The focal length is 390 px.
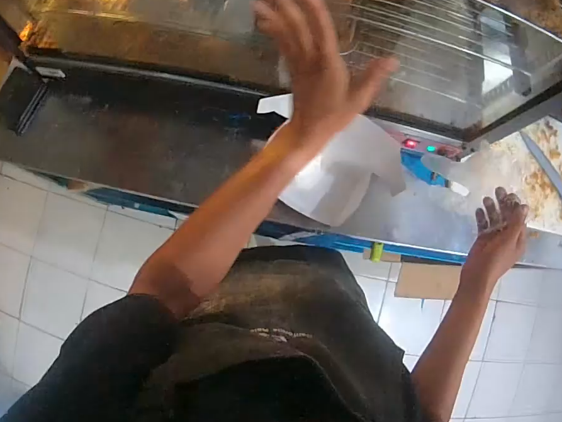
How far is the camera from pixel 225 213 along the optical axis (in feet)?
1.364

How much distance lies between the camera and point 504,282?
1.625 metres

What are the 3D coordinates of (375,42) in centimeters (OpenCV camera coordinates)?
(16.8, -29.1, 61.9)

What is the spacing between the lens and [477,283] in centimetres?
46.8

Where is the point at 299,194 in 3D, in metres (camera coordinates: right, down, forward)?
(0.034, -0.029, 0.705)

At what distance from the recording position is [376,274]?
1.622m

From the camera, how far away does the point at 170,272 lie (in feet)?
1.312

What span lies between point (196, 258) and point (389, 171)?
1.110ft

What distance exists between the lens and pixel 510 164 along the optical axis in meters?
0.523

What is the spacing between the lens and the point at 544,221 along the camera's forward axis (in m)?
0.753

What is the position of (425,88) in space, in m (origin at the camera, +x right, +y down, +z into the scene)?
(0.249, -0.203, 0.605)

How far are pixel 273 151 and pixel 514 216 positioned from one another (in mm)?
342

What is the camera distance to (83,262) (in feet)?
4.771

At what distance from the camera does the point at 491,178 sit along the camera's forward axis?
0.514 m
